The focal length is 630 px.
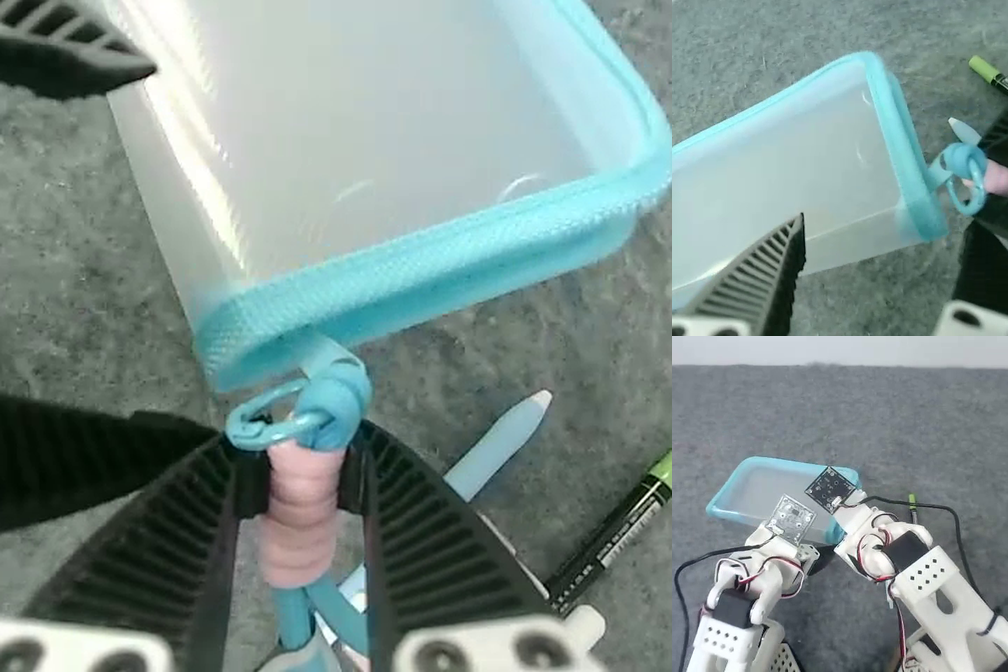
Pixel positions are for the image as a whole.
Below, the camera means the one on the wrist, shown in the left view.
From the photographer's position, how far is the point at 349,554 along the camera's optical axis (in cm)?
20.6

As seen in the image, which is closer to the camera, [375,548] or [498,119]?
[375,548]

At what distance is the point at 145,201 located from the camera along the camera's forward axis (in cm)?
20.2

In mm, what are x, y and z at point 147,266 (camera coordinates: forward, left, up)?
(202, 60, 22)

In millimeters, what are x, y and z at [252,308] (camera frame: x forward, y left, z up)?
(142, 19, 6)

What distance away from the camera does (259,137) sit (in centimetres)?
20.2

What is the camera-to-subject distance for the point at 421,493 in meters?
0.11

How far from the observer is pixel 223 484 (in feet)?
0.36

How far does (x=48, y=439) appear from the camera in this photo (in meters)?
0.11

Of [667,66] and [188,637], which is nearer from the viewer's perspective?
[188,637]

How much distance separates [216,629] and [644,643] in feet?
0.60

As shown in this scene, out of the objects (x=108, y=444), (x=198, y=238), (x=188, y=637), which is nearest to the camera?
(x=188, y=637)

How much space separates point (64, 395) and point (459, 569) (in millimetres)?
149

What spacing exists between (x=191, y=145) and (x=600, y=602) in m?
0.20

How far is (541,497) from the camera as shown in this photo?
0.21 metres

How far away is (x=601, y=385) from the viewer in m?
0.22

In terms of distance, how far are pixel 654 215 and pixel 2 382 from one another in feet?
0.74
